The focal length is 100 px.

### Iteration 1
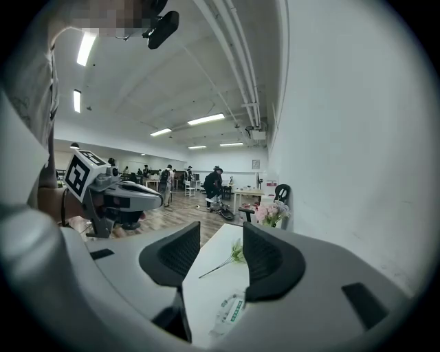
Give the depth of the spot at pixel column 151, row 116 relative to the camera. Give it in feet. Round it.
11
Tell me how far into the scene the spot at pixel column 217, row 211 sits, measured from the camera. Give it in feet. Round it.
11
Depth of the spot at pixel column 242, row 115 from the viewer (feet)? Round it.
11
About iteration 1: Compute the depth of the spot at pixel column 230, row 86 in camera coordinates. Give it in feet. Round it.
7

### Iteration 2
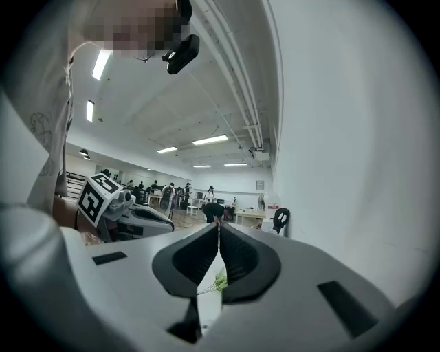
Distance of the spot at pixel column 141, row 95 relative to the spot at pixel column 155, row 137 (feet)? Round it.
7
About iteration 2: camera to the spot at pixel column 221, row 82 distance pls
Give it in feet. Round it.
6
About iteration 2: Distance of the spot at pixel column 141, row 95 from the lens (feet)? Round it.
7
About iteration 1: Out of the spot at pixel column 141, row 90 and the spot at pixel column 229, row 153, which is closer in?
spot at pixel column 141, row 90
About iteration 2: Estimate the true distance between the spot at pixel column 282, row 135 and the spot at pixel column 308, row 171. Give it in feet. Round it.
3
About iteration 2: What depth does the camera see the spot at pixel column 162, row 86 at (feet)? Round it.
6
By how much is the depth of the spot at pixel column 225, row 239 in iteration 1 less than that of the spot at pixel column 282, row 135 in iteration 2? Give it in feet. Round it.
2
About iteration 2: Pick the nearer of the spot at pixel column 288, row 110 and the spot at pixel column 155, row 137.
spot at pixel column 288, row 110
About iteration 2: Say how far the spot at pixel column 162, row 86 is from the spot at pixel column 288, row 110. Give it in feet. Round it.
10
